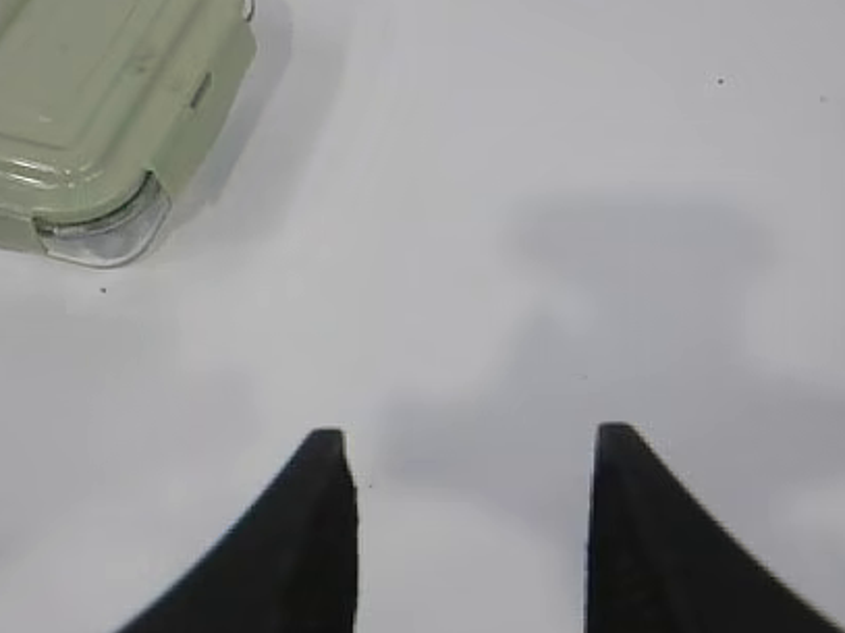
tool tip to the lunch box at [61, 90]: 30.4 cm.
